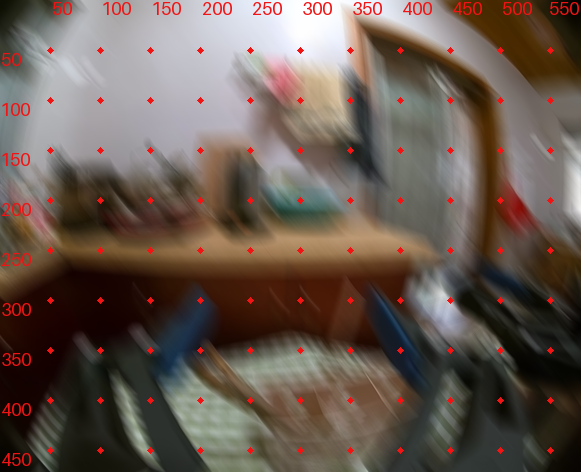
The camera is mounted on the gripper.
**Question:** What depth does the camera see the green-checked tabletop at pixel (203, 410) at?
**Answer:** 25 cm

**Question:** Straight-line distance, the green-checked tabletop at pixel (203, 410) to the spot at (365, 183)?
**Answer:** 86 cm

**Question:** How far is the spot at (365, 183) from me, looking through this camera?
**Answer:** 83 cm

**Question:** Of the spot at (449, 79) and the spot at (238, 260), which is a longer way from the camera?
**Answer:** The spot at (449, 79)

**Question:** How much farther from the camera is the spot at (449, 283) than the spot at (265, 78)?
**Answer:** 83 cm

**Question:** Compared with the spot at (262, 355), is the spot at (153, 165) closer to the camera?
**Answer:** No

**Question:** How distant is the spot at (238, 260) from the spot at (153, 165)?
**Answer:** 70 cm

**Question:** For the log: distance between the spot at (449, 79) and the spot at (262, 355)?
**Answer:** 224 cm

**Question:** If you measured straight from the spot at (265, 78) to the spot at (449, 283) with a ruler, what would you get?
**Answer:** 221 cm

